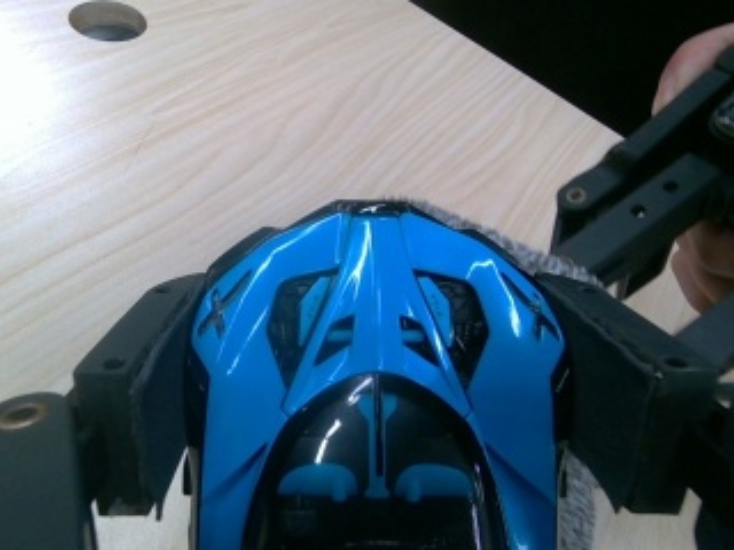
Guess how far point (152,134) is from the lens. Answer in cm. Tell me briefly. Its depth is about 27.7 cm.
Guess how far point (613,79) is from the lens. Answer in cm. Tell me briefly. Its depth is about 49.3 cm.
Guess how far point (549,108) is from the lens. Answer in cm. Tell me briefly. Its depth is about 43.2 cm.
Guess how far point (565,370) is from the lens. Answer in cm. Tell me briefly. Its depth is about 8.1 cm.
